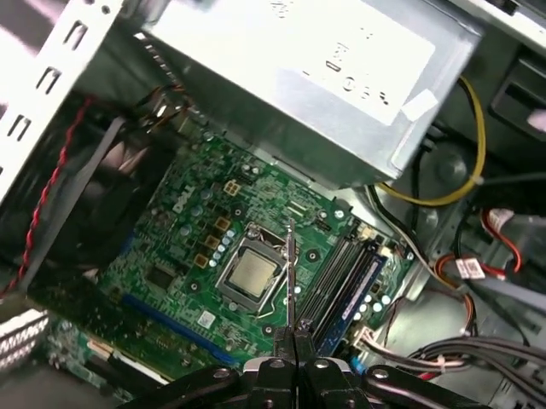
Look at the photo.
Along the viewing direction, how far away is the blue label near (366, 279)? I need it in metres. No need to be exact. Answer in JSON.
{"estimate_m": 0.28}
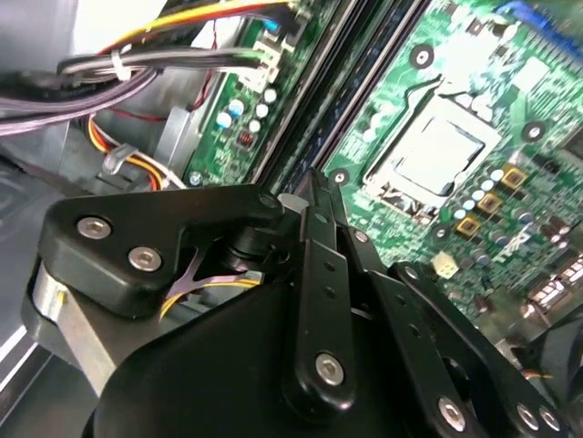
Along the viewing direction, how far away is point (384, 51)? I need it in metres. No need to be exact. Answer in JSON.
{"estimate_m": 0.17}
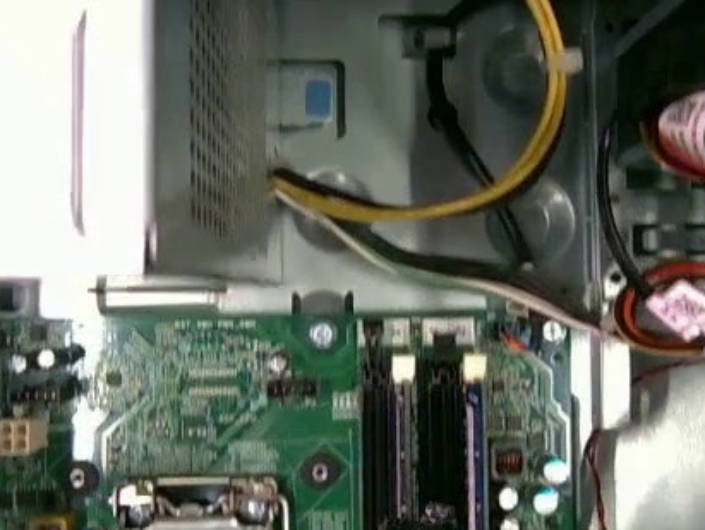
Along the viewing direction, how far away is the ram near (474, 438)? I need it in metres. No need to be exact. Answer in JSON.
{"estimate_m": 0.19}
